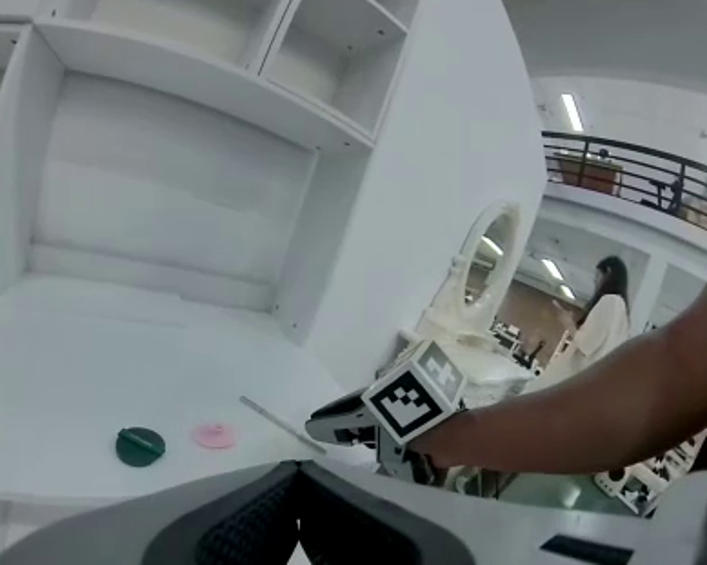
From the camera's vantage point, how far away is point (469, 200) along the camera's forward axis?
133.2 cm

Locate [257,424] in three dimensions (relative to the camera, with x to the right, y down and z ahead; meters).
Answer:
(-0.133, 0.202, 0.341)

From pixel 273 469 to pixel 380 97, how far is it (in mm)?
735

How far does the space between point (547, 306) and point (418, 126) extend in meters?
6.40

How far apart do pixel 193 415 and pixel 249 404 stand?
9.5cm

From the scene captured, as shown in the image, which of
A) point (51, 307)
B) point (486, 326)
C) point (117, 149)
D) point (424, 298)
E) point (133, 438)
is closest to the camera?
point (133, 438)

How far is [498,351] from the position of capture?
1833 millimetres

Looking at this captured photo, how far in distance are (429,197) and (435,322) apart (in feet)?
1.92

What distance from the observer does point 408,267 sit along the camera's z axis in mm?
1207

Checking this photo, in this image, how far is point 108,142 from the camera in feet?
1.52

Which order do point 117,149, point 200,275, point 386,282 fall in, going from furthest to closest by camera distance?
1. point 386,282
2. point 200,275
3. point 117,149

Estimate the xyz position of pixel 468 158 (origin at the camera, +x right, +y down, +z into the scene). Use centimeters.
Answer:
(52.7, -56.2, 122.8)

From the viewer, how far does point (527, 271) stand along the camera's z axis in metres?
5.57

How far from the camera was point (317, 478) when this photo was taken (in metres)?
0.08

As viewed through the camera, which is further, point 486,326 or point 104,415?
point 486,326

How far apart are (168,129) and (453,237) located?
1218 millimetres

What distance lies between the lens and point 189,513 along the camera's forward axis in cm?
4.6

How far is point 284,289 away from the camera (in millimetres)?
802

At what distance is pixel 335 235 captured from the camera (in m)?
0.67

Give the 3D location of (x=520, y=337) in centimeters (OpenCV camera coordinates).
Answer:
(403.4, 117.3, 626.0)

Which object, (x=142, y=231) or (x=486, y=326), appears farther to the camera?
(x=486, y=326)

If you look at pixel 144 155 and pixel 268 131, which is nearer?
pixel 144 155

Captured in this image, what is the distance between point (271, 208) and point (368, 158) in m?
0.30
